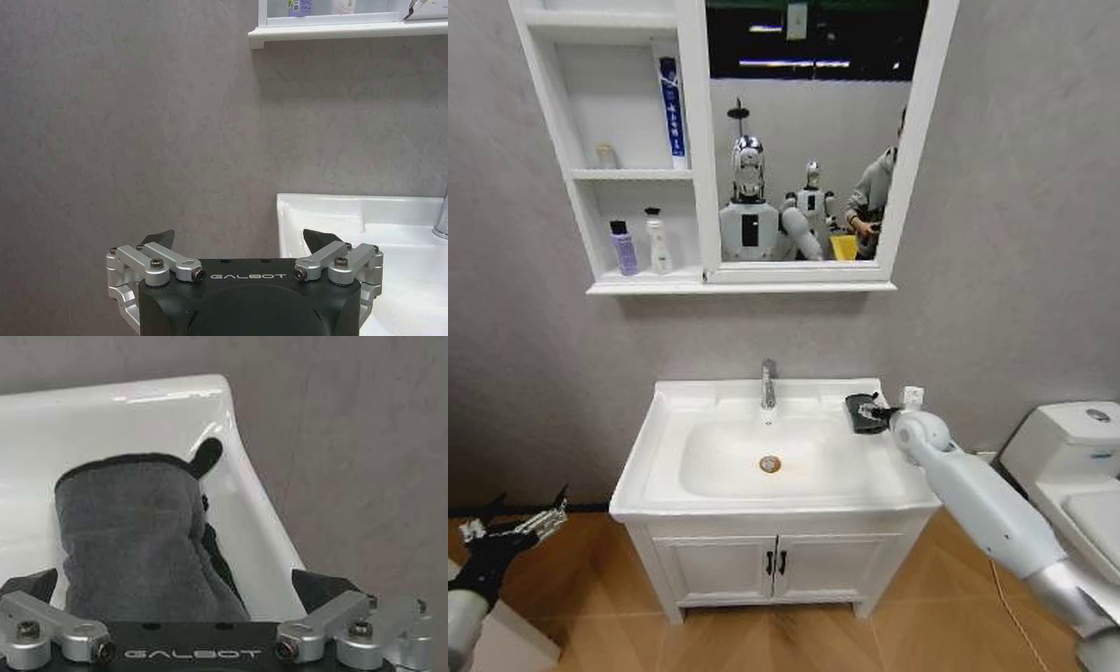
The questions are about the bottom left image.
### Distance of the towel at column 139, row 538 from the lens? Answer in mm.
Maybe 266 millimeters.

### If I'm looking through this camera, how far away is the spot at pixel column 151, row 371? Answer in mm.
It's about 363 millimeters away.

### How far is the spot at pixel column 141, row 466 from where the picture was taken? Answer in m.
Somewhere near 0.304 meters.

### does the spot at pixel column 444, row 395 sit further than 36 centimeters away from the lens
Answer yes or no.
yes

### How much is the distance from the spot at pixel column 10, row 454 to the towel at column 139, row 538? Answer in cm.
Roughly 12.9 centimeters in a straight line.

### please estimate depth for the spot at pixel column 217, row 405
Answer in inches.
It's 14.1 inches away.

